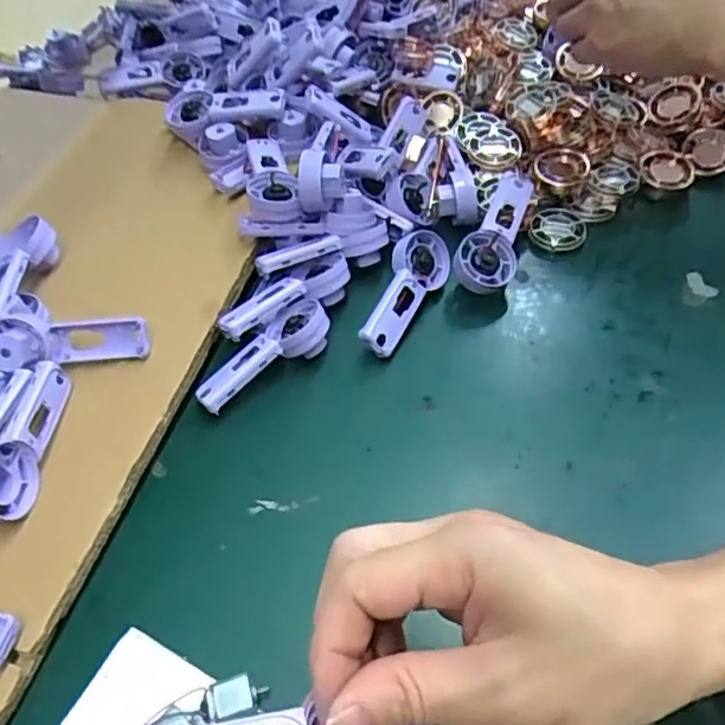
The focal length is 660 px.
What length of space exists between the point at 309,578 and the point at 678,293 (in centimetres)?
30.1

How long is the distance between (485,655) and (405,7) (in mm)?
568

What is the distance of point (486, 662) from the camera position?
0.654ft

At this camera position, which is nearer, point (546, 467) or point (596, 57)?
point (546, 467)

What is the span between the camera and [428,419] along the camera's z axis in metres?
0.394

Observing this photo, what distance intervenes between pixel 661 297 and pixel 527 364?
0.107 meters

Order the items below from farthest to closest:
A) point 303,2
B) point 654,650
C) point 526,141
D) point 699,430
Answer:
point 303,2 > point 526,141 > point 699,430 > point 654,650

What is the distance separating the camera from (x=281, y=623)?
328 mm

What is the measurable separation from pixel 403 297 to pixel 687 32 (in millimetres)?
234

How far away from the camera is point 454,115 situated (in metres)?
0.549

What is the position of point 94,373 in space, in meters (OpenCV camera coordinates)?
(-0.161, 0.007, 0.397)

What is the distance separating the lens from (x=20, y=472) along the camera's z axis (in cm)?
35.3

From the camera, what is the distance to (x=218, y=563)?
0.347 m

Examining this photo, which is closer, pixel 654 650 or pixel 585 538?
pixel 654 650

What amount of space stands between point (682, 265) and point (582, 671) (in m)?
0.340

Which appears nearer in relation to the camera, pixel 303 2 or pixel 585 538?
pixel 585 538

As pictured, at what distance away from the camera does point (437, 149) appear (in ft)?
1.637

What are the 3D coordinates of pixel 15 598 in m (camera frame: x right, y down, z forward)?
(-0.169, 0.115, 0.322)

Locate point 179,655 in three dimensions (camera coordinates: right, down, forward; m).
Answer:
(-0.088, 0.141, 0.318)

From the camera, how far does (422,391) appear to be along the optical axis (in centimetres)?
40.6

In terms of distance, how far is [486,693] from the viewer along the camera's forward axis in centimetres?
19.5

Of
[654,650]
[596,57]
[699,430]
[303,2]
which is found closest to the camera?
[654,650]

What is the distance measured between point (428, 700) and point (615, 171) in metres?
0.413
